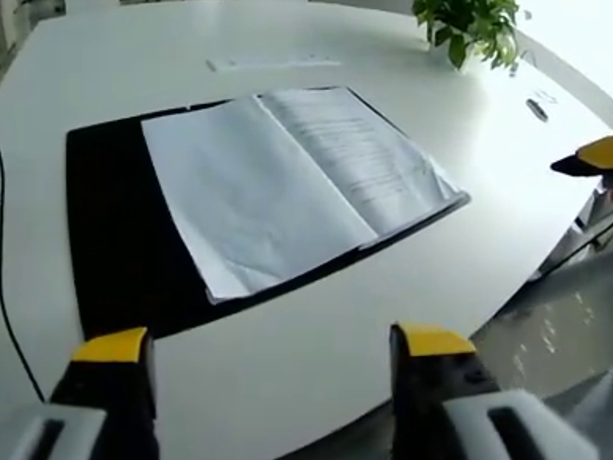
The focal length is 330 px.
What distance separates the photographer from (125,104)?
1.393 feet

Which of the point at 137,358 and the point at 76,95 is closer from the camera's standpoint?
the point at 137,358

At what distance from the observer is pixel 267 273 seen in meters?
0.30

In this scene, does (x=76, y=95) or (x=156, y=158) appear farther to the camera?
(x=76, y=95)

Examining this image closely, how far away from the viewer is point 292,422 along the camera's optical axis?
22.6cm

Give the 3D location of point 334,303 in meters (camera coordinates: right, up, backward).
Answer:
(0.027, -0.068, -0.300)

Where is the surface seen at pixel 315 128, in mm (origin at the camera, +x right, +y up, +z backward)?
(15, 142, -452)

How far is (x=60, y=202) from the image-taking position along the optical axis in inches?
11.58

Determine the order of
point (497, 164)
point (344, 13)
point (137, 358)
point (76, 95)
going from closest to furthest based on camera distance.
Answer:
point (137, 358) < point (76, 95) < point (497, 164) < point (344, 13)

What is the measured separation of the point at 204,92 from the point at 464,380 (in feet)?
1.74

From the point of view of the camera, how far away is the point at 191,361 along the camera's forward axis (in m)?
0.24

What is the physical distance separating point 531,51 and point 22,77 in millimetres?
2737

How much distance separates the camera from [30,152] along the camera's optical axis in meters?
0.32

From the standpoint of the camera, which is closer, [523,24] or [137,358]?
[137,358]

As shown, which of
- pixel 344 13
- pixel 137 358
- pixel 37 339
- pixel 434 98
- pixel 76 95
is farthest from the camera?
pixel 344 13

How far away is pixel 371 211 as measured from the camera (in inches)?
14.69

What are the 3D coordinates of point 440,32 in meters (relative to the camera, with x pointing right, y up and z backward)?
(0.401, 0.541, -0.769)

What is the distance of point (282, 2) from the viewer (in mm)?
1002

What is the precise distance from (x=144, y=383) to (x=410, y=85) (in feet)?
2.48

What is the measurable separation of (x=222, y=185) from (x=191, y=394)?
227mm

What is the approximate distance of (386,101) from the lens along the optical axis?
0.59m

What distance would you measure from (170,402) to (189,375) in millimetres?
28

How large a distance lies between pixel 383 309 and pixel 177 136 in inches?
12.83
